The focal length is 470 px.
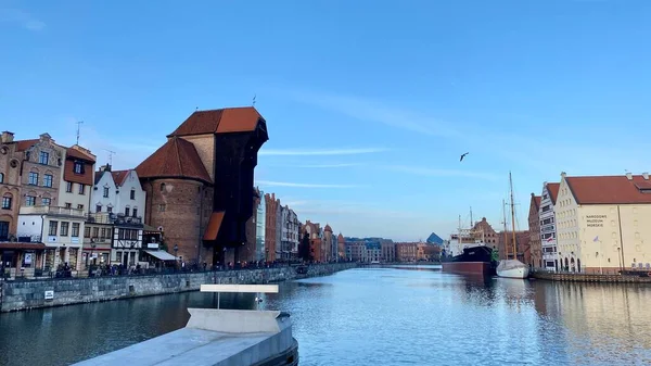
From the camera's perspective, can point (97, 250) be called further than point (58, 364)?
Yes

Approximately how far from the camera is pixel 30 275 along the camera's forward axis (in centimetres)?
4078

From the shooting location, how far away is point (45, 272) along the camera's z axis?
42.5 metres

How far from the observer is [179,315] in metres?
37.3

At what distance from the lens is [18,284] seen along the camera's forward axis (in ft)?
120

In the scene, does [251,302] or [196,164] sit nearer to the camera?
[251,302]

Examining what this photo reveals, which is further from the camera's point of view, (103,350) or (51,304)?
(51,304)

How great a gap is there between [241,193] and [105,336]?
166 ft

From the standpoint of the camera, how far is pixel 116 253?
58.5 m

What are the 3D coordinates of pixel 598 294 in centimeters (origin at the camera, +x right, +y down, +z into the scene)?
(3444, 1411, 5916)

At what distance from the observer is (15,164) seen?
1893 inches

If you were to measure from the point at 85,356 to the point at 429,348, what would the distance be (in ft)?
60.6

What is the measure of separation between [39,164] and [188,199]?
22583 mm

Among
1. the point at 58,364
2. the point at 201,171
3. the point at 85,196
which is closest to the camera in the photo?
the point at 58,364

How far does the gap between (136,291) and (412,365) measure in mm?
36005

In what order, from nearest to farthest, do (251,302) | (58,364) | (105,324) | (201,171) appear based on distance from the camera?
(58,364)
(105,324)
(251,302)
(201,171)

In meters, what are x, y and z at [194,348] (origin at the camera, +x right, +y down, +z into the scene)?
(-5.06, 6.38, 18.12)

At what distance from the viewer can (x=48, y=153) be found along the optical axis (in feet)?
171

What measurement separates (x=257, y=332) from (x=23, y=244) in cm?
3427

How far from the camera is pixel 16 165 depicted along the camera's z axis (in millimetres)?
48250

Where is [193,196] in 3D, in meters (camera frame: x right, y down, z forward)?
(-20.01, 1.98, 71.12)

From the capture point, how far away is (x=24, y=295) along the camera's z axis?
120ft

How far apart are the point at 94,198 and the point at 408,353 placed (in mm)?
48090
